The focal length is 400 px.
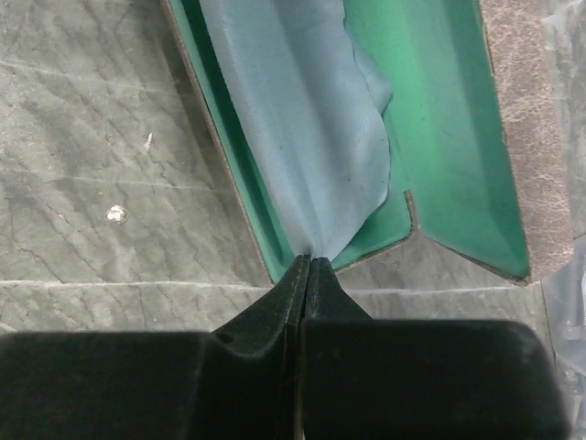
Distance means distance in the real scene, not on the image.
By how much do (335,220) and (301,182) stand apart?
0.82 inches

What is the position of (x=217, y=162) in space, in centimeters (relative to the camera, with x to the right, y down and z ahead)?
(-2.9, -2.3, 15.9)

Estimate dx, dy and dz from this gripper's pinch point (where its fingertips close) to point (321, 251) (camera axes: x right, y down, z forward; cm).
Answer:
(0.4, -0.6, 0.2)

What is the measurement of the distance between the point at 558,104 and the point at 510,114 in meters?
0.133

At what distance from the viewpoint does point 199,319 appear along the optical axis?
169 mm

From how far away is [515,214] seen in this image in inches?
3.87

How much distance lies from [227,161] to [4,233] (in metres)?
0.082

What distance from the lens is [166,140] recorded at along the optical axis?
0.154 metres

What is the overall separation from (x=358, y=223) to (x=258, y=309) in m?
0.074

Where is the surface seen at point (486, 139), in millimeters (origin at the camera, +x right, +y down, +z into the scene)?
(51, -21, 101)

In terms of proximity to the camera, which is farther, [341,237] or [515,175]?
[341,237]

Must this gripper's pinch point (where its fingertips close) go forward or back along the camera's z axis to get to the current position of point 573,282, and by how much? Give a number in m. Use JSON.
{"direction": "forward", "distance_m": 0.044}

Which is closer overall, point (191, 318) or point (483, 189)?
point (483, 189)

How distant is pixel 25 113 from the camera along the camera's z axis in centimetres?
14.3

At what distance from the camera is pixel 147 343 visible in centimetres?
3.4

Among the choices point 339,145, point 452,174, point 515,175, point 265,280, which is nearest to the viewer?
point 515,175

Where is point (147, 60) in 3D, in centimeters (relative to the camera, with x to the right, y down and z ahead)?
(-5.2, -5.8, 14.8)

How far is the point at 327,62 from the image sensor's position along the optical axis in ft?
0.476

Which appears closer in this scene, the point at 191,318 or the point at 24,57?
the point at 24,57

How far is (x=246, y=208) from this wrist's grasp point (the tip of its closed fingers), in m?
0.033

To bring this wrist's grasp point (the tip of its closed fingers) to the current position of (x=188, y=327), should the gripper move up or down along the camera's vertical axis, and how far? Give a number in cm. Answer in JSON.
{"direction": "down", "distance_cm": 2.7}

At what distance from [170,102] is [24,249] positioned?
75 mm

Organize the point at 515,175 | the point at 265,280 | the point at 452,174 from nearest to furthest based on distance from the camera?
the point at 515,175, the point at 452,174, the point at 265,280

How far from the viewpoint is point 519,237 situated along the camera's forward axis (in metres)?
0.099

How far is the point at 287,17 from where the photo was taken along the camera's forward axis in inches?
5.53

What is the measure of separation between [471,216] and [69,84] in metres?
0.145

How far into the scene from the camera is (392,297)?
187 mm
